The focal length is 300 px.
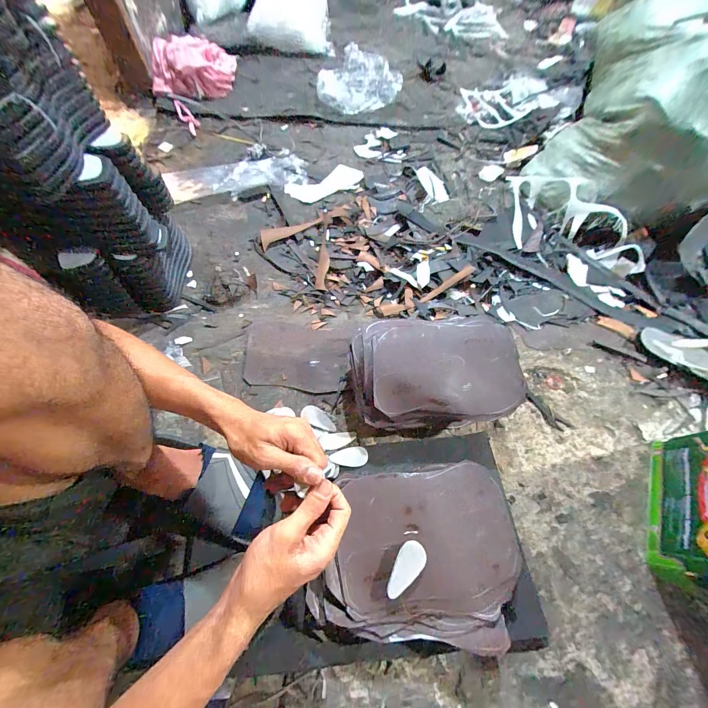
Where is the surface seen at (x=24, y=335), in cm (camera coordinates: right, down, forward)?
(-16.5, -0.9, 15.3)

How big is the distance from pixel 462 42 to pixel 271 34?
0.808 metres

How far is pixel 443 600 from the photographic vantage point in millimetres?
418

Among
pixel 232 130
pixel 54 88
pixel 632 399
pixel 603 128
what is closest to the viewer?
pixel 54 88

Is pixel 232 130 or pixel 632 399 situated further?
pixel 232 130

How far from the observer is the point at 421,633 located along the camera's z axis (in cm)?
40.3

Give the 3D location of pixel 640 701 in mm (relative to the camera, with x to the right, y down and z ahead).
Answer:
(388, 472, 413)

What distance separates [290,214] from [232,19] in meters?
1.295

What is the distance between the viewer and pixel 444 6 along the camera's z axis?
1.357m

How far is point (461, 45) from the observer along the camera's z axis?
4.293 ft

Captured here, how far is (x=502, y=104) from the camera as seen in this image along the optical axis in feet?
3.623

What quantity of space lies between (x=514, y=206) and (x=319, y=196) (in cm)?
56.2

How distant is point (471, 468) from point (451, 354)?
0.194m

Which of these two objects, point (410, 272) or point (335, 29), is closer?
point (410, 272)

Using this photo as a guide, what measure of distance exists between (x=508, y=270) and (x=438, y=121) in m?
0.671

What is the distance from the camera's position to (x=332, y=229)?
2.824 ft

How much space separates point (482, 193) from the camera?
2.862 feet

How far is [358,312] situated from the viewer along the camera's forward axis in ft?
2.439

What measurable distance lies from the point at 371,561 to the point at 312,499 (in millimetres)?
210

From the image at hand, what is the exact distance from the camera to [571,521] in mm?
513

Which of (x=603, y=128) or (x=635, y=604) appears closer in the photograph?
(x=635, y=604)

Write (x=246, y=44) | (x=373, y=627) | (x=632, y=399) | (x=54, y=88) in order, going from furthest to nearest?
(x=246, y=44) > (x=632, y=399) > (x=54, y=88) > (x=373, y=627)

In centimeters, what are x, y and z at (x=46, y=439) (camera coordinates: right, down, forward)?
(-20.6, 5.7, 20.4)
